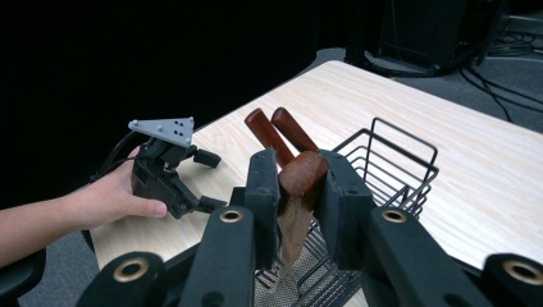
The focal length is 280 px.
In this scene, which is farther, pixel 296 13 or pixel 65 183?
pixel 296 13

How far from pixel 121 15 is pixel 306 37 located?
95.4 centimetres

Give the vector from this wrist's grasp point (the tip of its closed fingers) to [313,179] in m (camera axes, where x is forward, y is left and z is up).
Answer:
(-0.023, -0.005, -0.002)

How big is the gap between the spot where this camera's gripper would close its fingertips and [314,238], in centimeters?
23.6

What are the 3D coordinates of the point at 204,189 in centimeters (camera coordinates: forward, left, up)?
(43.6, 10.4, -5.8)

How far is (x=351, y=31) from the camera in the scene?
5.113 feet

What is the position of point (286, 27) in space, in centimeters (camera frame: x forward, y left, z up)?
(138.8, -7.6, 62.9)

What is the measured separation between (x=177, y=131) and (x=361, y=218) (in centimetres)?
30.5

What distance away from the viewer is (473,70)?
5.197 ft

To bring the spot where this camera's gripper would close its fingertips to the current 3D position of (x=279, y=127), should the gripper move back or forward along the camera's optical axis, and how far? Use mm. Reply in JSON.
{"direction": "forward", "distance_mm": 109}

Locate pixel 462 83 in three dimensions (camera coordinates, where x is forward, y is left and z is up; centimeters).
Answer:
(154.7, -107.5, 38.9)

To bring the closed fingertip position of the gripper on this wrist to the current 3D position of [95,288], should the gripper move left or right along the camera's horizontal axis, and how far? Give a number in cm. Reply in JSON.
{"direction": "left", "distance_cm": 4.2}

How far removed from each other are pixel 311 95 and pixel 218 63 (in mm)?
750

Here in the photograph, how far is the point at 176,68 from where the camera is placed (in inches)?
42.71

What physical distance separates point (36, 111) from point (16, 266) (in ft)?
2.327

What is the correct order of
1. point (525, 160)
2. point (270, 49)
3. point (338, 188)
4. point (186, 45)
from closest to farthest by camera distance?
point (338, 188)
point (525, 160)
point (186, 45)
point (270, 49)

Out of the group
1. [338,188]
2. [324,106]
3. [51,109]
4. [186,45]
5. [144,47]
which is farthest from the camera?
[186,45]

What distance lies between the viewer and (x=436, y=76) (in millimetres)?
1627

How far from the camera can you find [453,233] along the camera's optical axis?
32.2 cm

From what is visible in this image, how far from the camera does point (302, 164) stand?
91 millimetres

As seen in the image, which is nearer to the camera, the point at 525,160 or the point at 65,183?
the point at 525,160

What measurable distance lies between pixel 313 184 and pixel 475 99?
1735 mm

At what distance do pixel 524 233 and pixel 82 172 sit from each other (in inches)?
47.41

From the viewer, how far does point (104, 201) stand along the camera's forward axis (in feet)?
1.110

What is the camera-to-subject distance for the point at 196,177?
0.458 metres

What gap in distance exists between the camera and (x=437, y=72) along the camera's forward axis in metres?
1.619
